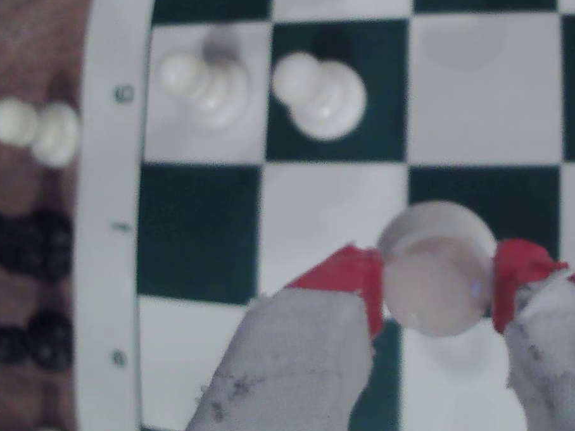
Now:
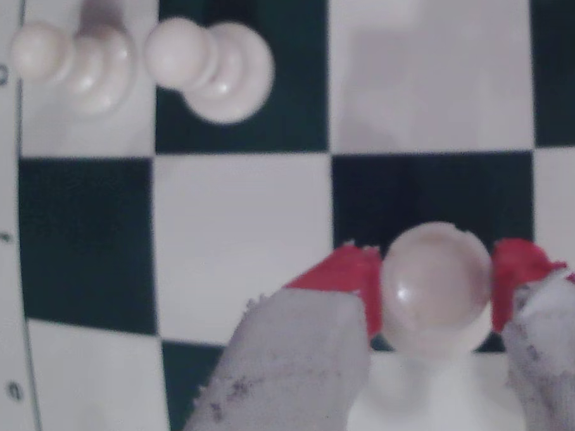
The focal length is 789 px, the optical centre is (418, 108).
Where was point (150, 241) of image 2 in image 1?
[257, 230]
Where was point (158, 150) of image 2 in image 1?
[268, 158]
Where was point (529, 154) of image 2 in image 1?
[557, 167]
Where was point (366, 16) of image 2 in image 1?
[438, 61]
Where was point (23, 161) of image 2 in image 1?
[145, 165]
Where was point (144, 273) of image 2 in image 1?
[250, 256]
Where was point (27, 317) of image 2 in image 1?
[139, 294]
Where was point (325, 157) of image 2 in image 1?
[404, 167]
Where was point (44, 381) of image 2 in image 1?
[148, 349]
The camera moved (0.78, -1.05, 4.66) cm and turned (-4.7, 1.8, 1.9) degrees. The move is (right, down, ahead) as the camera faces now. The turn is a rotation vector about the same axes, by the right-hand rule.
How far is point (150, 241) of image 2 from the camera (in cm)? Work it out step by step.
Match in image 1: (257, 230)
Lens distortion: too large to triangulate
Depth by eye ≈ 14.9 cm
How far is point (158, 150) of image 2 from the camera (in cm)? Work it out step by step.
Match in image 1: (268, 158)
Lens distortion: too large to triangulate
Depth by eye ≈ 15.1 cm
